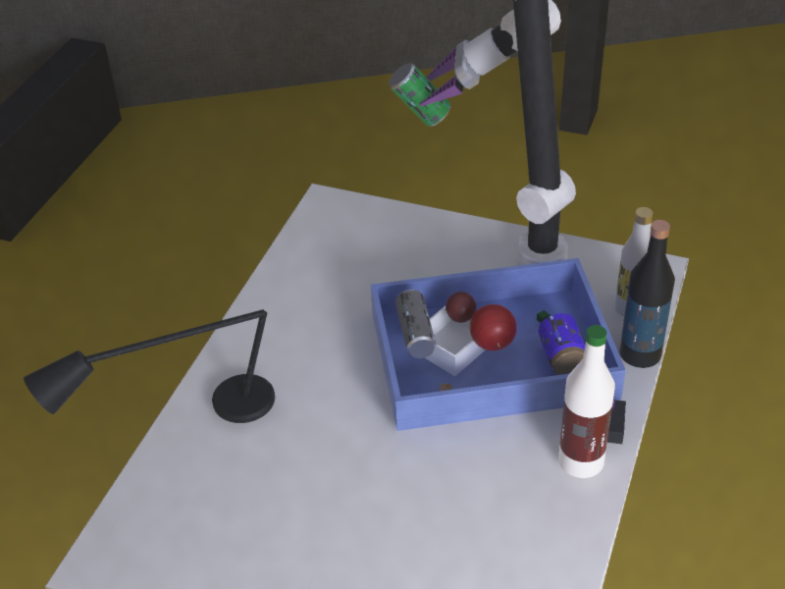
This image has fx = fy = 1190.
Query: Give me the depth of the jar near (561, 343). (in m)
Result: 2.10
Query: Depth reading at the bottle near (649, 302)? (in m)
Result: 2.03
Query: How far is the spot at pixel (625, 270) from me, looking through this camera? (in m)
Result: 2.17
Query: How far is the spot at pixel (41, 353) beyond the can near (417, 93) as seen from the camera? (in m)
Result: 1.21
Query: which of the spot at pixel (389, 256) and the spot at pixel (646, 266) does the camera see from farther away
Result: spot at pixel (389, 256)
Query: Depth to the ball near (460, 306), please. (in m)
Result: 2.14
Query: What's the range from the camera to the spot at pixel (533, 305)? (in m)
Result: 2.27
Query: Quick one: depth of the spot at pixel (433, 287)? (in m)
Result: 2.23
